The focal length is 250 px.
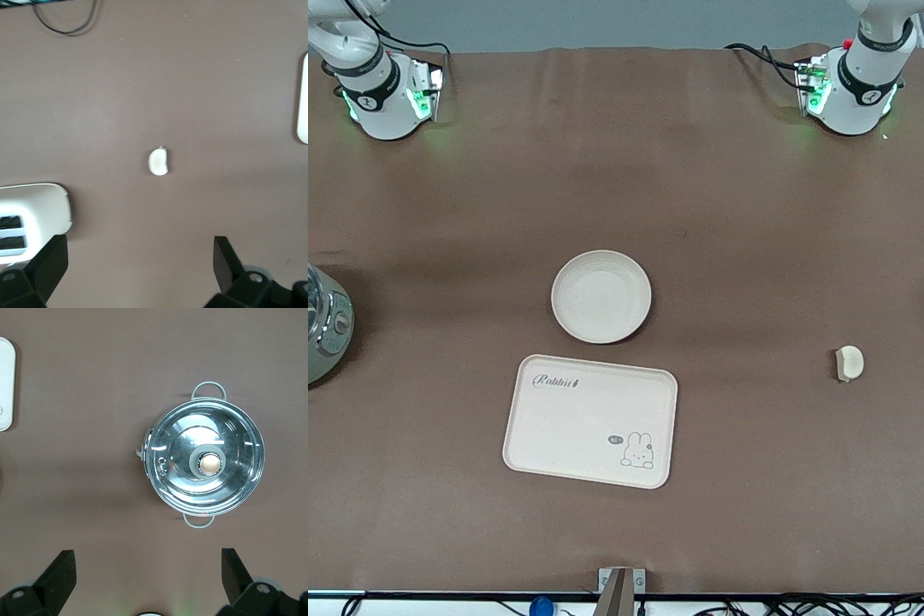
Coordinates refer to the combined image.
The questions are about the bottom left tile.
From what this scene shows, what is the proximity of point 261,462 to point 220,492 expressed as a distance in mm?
114

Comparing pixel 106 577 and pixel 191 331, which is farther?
pixel 106 577

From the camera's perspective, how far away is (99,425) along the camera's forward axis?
0.63m

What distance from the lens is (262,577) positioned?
2.204 feet

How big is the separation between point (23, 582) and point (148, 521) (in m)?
0.39

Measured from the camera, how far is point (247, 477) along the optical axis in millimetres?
532

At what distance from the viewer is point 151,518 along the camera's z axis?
65.7 centimetres

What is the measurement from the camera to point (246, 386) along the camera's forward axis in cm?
60.0

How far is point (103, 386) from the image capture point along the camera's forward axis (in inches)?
24.09

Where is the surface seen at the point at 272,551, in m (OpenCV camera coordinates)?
(0.322, 0.245, 0.660)

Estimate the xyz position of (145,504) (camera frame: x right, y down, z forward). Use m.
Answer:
(-0.020, 0.110, 0.652)

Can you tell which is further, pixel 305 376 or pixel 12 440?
pixel 12 440

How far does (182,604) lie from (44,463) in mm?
539

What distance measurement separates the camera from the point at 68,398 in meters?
0.62

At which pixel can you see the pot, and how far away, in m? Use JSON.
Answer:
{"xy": [203, 464], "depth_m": 0.452}

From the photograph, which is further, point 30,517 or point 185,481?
point 30,517

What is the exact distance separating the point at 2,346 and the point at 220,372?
52.3 cm

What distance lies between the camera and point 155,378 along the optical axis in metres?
0.60
